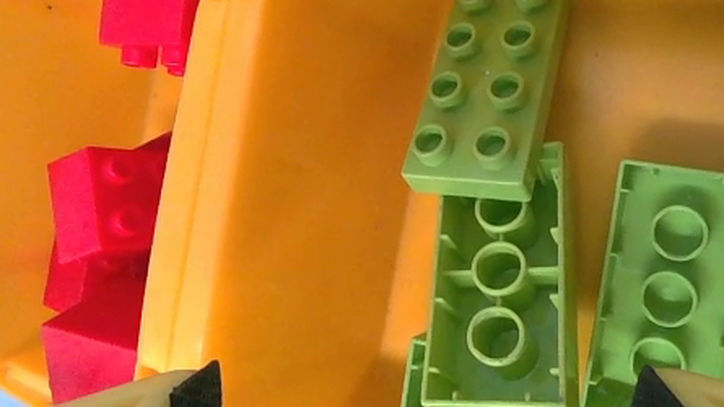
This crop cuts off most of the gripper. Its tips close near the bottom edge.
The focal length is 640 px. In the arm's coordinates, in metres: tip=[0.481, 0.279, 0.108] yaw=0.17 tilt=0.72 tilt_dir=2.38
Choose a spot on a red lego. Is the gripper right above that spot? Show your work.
Red lego: at (148, 7)
Spot straight below the gripper: (542, 340)
Gap right in the picture ≈ -0.093 m
Gap up in the picture ≈ 0.082 m
Picture right, in the arm's axes = (cos(yaw), sin(yaw)) = (cos(0.17), sin(0.17)) = (0.986, 0.169)
Picture up, in the arm's axes = (-sin(yaw), cos(yaw)) = (-0.169, 0.986)
Move = gap right * picture right + gap up * picture up = -0.093 * (0.986, 0.169) + 0.082 * (-0.169, 0.986) = (-0.106, 0.065) m
Target = tip + move = (0.481, 0.279) + (-0.106, 0.065) = (0.375, 0.344) m
Distance to move = sqrt((-0.106)^2 + 0.065^2) = 0.124 m
Lined up (within 0.02 m)? 0.124 >= 0.02, so no
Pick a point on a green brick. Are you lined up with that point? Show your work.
Green brick: at (477, 137)
Spot straight below the gripper: (542, 340)
Gap right in the picture ≈ -0.014 m
Gap up in the picture ≈ 0.047 m
Picture right, in the arm's axes = (cos(yaw), sin(yaw)) = (cos(0.17), sin(0.17)) = (0.986, 0.169)
Picture up, in the arm's axes = (-sin(yaw), cos(yaw)) = (-0.169, 0.986)
Move = gap right * picture right + gap up * picture up = -0.014 * (0.986, 0.169) + 0.047 * (-0.169, 0.986) = (-0.022, 0.044) m
Target = tip + move = (0.481, 0.279) + (-0.022, 0.044) = (0.459, 0.323) m
Distance to move = sqrt((-0.022)^2 + 0.044^2) = 0.049 m
Lined up (within 0.02 m)? 0.049 >= 0.02, so no
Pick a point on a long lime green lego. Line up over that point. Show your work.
Long lime green lego: at (503, 324)
Spot straight below the gripper: (542, 340)
Gap right in the picture ≈ -0.010 m
Gap up in the picture ≈ 0.003 m
Picture right, in the arm's axes = (cos(yaw), sin(yaw)) = (cos(0.17), sin(0.17)) = (0.986, 0.169)
Picture up, in the arm's axes = (-sin(yaw), cos(yaw)) = (-0.169, 0.986)
Move = gap right * picture right + gap up * picture up = -0.010 * (0.986, 0.169) + 0.003 * (-0.169, 0.986) = (-0.010, 0.001) m
Target = tip + move = (0.481, 0.279) + (-0.010, 0.001) = (0.471, 0.280) m
Distance to move = sqrt((-0.010)^2 + 0.001^2) = 0.010 m
Lined up before moving (within 0.02 m)? 0.010 < 0.02, so yes
